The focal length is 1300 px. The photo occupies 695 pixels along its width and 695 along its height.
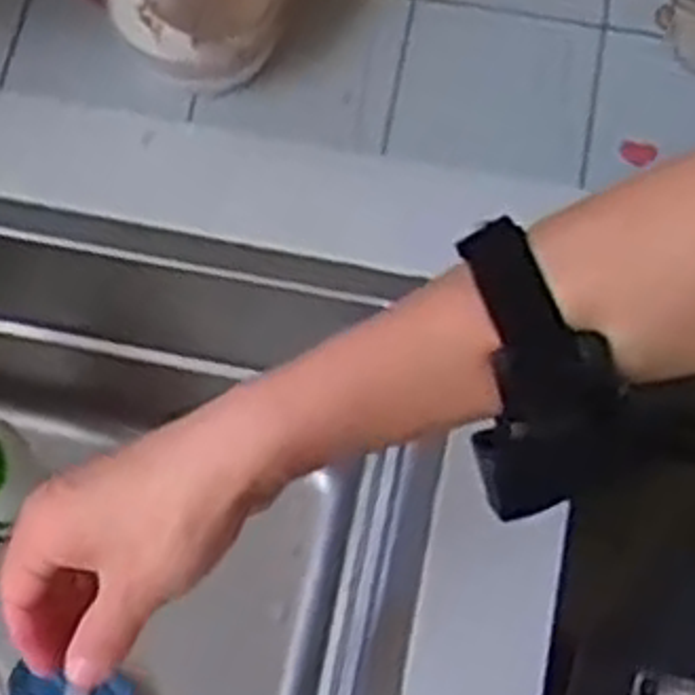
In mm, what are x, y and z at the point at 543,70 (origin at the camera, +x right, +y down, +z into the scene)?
(99, -139, 666)

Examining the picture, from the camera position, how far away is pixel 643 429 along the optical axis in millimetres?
464

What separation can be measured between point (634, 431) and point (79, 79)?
0.35m

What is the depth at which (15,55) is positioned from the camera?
2.163 feet

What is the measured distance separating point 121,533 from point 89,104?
28.9 centimetres

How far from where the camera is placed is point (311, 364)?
0.42 metres

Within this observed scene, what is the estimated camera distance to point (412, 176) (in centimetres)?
65.1

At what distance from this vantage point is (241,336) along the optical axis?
0.68m

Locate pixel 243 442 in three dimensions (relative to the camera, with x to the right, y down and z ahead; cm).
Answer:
(-3.4, 3.2, 42.7)

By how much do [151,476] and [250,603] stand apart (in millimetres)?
360

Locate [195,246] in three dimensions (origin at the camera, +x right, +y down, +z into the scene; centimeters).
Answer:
(-7.4, -4.9, 63.2)

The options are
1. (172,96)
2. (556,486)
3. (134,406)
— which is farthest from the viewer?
(134,406)

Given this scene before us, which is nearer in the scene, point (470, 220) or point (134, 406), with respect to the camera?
point (470, 220)

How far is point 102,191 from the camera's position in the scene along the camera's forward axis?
0.68 m

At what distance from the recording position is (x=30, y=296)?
700 millimetres

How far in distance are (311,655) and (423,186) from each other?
238mm

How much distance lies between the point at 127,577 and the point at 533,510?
147mm

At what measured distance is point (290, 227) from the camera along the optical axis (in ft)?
2.18

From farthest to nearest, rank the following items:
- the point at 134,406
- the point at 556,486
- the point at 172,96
1. the point at 134,406
2. the point at 172,96
3. the point at 556,486

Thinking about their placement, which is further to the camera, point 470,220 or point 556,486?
point 470,220

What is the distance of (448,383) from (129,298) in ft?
0.94

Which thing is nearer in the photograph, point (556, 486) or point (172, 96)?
point (556, 486)

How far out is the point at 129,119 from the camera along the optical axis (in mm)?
654
